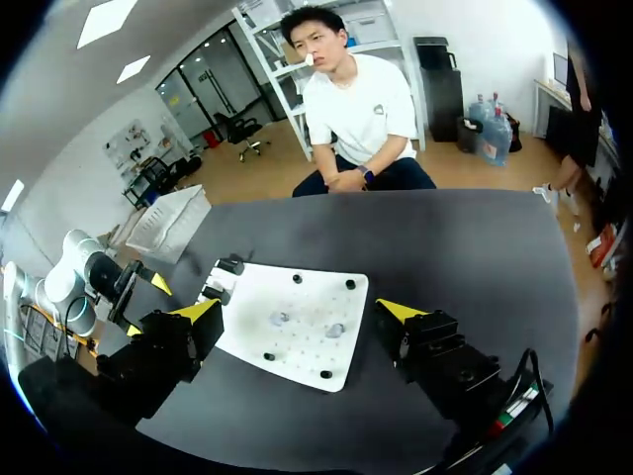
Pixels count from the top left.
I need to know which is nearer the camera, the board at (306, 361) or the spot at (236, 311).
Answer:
The board at (306, 361).
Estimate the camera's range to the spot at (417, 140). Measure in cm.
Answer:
170.1 cm.
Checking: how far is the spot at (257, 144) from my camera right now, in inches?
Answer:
112.8 in.
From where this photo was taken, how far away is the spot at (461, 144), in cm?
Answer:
135.4 cm.
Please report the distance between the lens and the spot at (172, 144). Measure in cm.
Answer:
363.8 cm.
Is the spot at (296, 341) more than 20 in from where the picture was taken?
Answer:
No.
